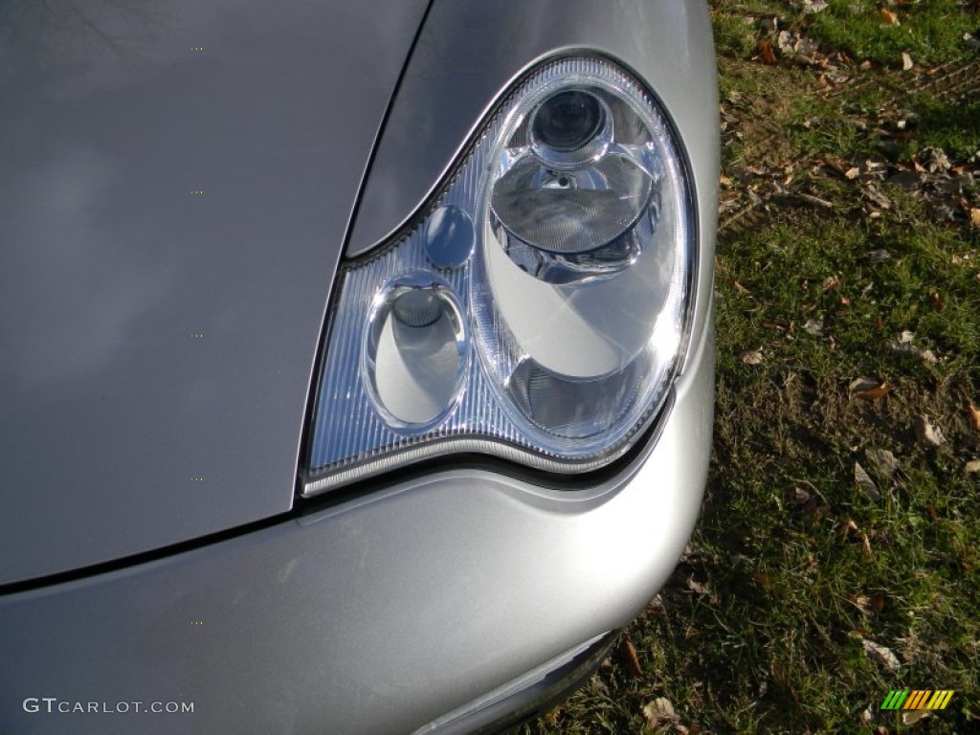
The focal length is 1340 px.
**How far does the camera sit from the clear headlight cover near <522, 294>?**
132.9 centimeters.

